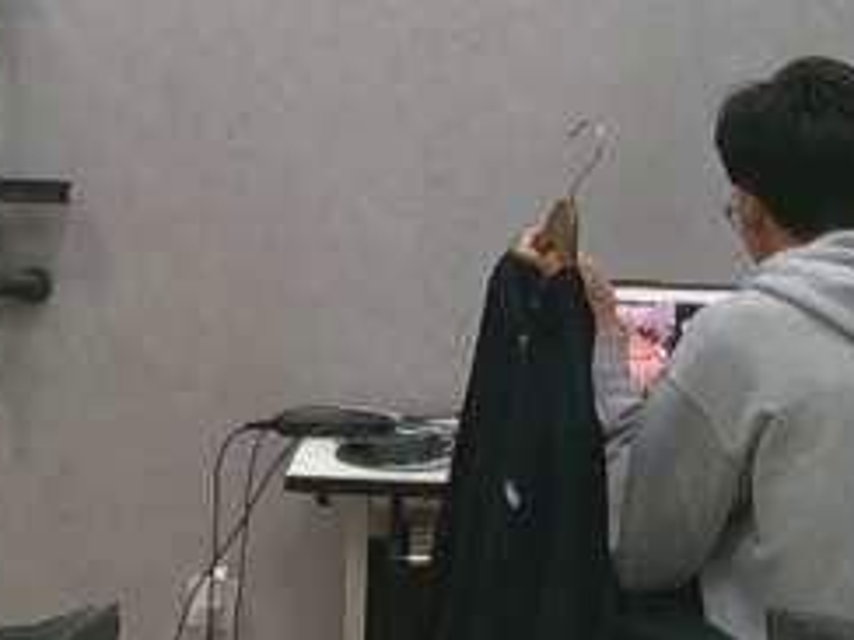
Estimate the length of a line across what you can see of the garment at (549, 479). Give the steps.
True size ≈ 17.1 cm
Opposite edges: (453, 471), (606, 485)
Size in the image = √((606 − 453)² + (485 − 471)²) = 154 px
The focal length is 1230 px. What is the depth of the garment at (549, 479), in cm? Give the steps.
Distance = focal length × true size / size in the image = 1230 × 17.1 / 154 = 136.6 cm
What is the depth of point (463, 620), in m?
1.308
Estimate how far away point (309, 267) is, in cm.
219.6
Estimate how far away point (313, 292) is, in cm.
219.9
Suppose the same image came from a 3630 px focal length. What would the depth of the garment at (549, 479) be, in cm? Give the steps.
Distance = focal length × true size / size in the image = 3630 × 17.1 / 154 = 403.1 cm
